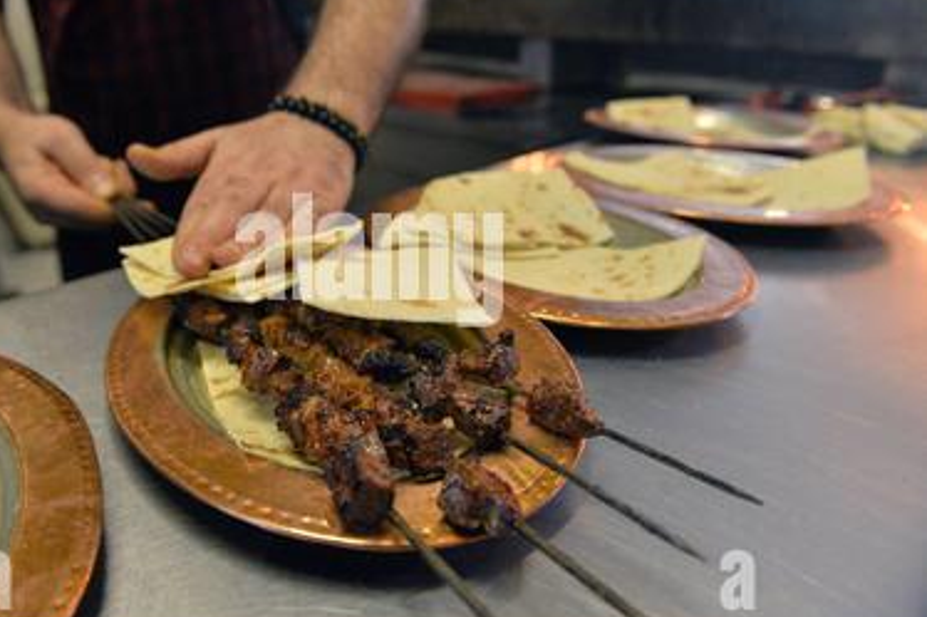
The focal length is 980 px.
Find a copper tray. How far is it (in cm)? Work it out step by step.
Location: (281, 491)
Endpoints: (117, 417), (573, 467)
Size in the image = √((573 - 117)² + (467 - 417)²) = 459 px
Physical size ≈ 26.0 cm
Distance = focal length × physical size / size in the image = 980 × 26.0 / 459 = 55.5 cm
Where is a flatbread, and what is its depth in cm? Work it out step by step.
Location: (231, 278)
Endpoints: (130, 281), (360, 231)
Size in the image = √((360 - 130)² + (281 - 231)²) = 235 px
Physical size ≈ 17.4 cm
Distance = focal length × physical size / size in the image = 980 × 17.4 / 235 = 72.6 cm
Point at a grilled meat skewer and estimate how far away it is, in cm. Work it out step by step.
Location: (539, 405)
Endpoints: (410, 348), (762, 501)
Size in the image = √((762 - 410)² + (501 - 348)²) = 384 px
Physical size ≈ 22.6 cm
Distance = focal length × physical size / size in the image = 980 × 22.6 / 384 = 57.7 cm
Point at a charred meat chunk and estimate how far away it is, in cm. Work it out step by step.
Location: (360, 481)
Endpoints: (355, 437), (365, 531)
Size in the image = √((365 - 355)² + (531 - 437)²) = 95 px
Physical size ≈ 4.8 cm
Distance = focal length × physical size / size in the image = 980 × 4.8 / 95 = 49.5 cm
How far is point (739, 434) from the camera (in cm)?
63.7
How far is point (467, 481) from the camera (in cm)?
51.1
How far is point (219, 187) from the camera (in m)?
0.798
